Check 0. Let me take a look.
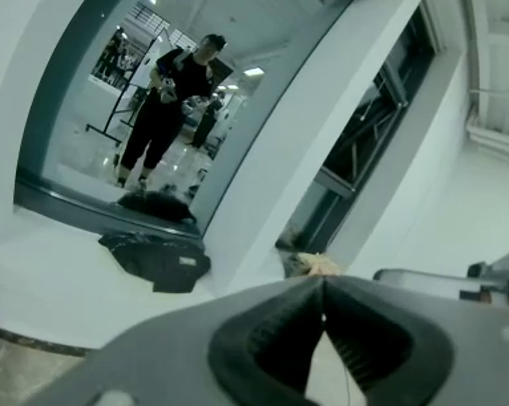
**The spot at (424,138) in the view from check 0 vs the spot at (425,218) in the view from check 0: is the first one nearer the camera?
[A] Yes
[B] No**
A

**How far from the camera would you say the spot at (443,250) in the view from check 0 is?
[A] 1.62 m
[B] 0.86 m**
A

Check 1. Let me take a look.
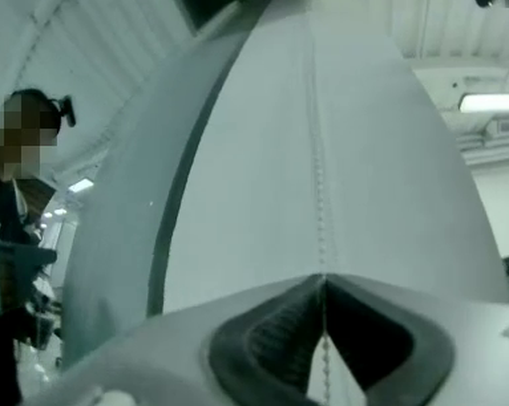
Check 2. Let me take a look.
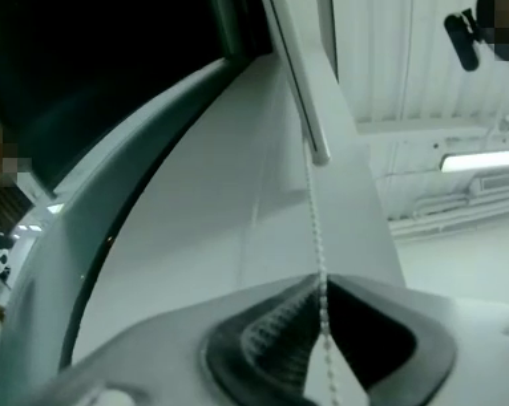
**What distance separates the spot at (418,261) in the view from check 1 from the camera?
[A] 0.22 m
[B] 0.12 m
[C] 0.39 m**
B

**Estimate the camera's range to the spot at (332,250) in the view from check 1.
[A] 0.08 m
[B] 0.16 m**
B

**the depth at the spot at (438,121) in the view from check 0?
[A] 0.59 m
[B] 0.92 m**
B

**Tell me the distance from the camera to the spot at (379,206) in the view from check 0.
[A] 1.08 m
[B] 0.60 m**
A

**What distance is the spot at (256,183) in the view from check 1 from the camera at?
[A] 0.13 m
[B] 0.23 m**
B

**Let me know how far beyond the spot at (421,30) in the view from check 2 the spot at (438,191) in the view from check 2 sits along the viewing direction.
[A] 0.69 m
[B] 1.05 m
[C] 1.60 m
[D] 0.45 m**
B

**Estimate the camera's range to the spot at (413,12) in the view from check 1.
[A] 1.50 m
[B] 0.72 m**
B

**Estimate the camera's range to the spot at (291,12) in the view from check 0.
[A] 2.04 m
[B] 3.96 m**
A

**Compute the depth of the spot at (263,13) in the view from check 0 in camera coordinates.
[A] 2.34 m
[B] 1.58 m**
A

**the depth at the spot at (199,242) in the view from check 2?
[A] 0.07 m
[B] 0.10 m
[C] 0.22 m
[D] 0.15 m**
C

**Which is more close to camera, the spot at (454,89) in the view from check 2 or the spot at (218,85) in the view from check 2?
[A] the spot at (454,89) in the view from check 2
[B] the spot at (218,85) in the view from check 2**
B

